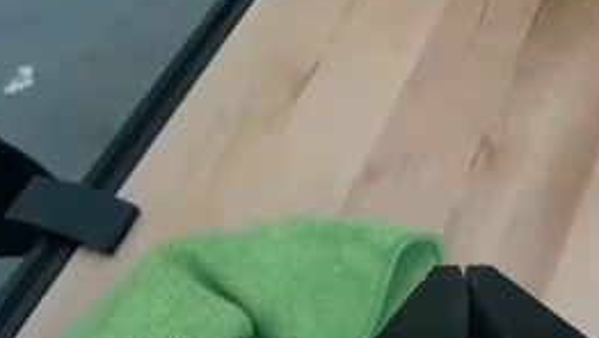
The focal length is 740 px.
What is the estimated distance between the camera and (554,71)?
1.124ft

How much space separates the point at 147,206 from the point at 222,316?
10.0 centimetres

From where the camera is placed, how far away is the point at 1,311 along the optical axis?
334 millimetres

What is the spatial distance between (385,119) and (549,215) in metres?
0.090

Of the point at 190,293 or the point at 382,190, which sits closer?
the point at 190,293

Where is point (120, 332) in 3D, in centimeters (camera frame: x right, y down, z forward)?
(-6.0, 5.6, 26.3)

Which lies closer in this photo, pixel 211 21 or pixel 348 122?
pixel 348 122

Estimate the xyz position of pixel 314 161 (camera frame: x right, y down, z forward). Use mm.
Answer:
(8, -4, 344)

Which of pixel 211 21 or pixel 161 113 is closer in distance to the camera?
pixel 161 113

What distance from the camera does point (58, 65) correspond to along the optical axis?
1628mm

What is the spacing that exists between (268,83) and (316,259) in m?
0.120

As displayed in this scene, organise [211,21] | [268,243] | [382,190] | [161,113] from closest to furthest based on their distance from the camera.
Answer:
1. [268,243]
2. [382,190]
3. [161,113]
4. [211,21]

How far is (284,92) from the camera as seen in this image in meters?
0.372

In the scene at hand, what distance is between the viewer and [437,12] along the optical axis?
0.382 metres

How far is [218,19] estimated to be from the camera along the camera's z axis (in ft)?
1.354

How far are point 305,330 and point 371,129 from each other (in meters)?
0.113

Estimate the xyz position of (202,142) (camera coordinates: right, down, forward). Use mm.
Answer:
(-45, -13, 365)

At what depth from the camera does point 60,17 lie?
67.60 inches

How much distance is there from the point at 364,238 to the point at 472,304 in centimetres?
20.7

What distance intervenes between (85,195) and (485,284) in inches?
11.18

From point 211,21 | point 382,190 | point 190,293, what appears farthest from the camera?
point 211,21

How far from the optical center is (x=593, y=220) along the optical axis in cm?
29.4

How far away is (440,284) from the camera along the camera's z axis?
96 mm
